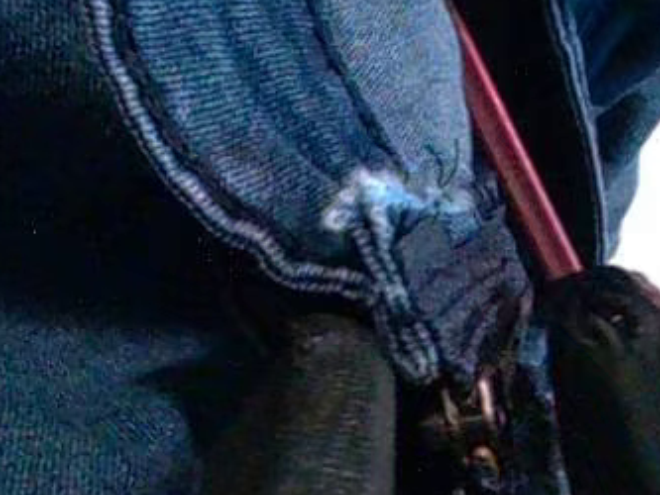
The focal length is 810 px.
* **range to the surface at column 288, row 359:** 0.079 meters
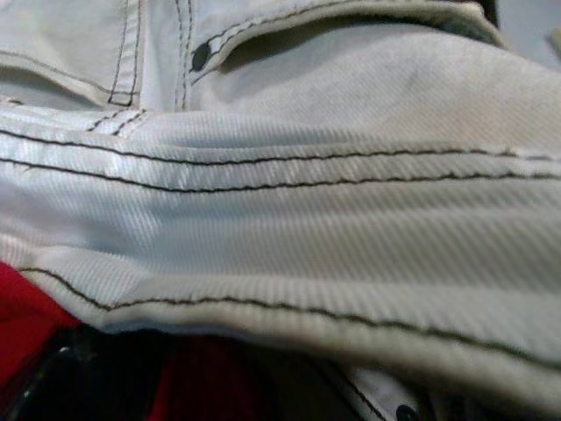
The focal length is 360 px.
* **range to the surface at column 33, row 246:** 0.073 meters
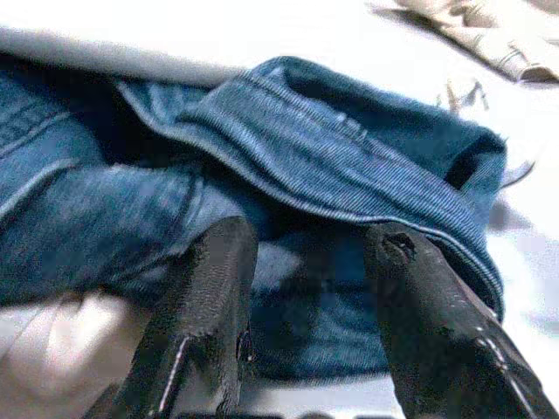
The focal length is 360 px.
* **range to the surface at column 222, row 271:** 0.071 meters
